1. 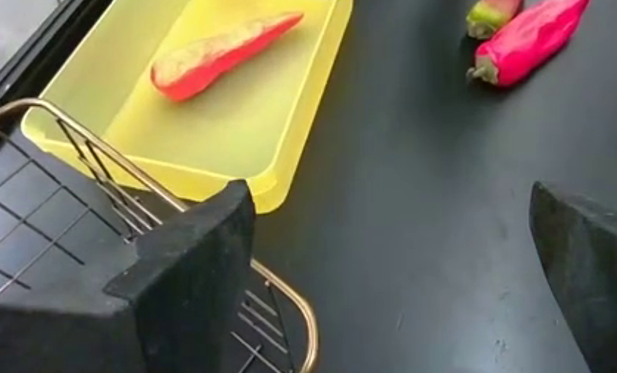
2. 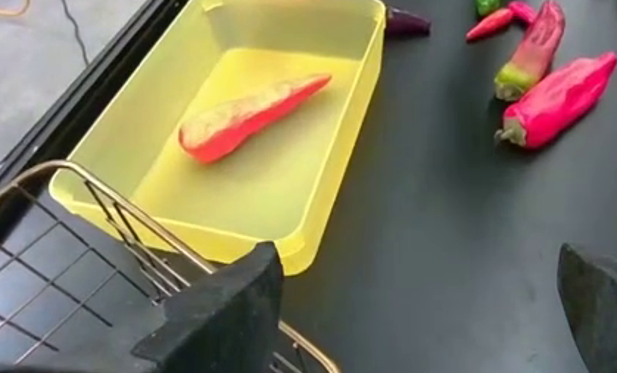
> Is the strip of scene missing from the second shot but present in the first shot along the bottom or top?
Bottom.
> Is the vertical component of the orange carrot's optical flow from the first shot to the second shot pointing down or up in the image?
Down.
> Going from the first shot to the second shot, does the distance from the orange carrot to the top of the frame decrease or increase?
Increase.
